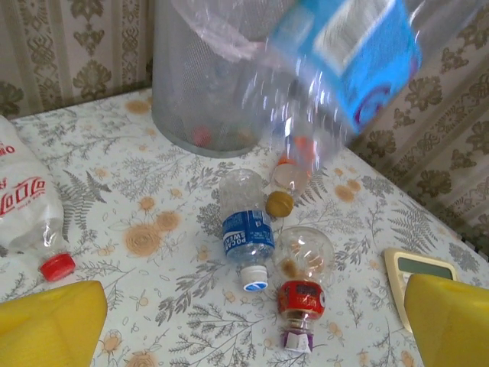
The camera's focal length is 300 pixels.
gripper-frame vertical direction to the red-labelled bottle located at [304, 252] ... Down.
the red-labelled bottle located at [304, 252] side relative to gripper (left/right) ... Right.
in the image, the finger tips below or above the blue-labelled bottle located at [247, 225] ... Below.
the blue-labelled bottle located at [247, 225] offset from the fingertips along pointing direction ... 9.3 inches.
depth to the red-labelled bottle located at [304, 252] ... 14.8 inches.
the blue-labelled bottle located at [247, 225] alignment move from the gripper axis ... Left by 0.1 inches and down by 5.2 inches.
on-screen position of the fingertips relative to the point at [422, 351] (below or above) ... Above.
